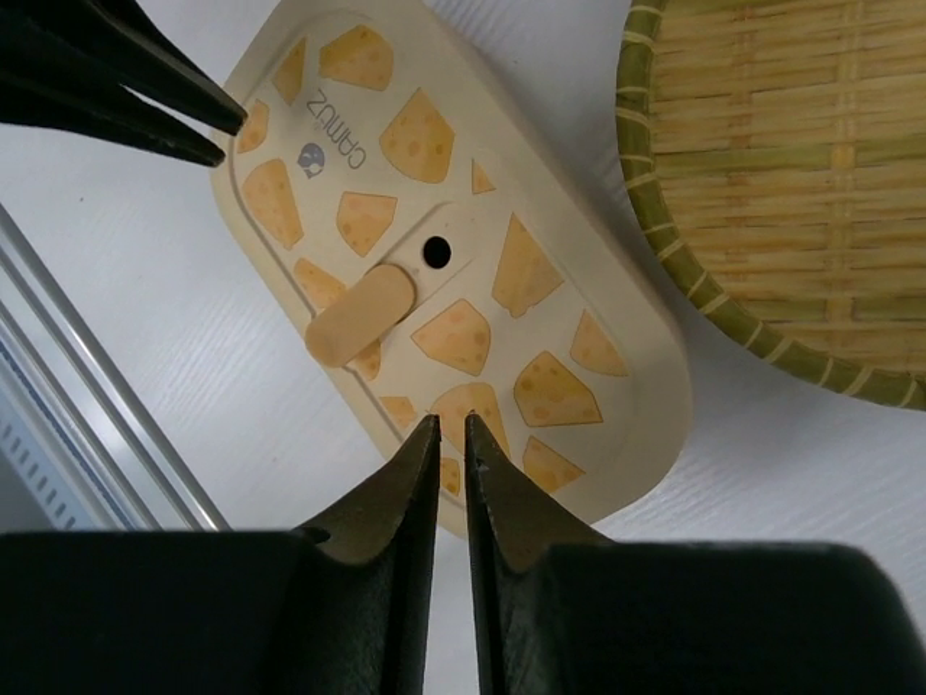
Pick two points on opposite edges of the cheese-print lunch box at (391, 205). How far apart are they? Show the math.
True span ≈ 18.6 cm
Endpoints: (261, 31), (618, 509)
Apparent span = √((618 − 261)² + (509 − 31)²) = 597 px
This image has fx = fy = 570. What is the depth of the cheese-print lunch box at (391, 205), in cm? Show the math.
Depth = focal length × true span ÷ apparent span = 570 × 18.6 ÷ 597 = 17.8 cm
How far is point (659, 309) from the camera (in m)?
0.152
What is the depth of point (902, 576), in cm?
18.2
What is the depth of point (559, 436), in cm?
16.5
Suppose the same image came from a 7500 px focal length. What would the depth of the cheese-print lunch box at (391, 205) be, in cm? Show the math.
Depth = focal length × true span ÷ apparent span = 7500 × 18.6 ÷ 597 = 233.7 cm
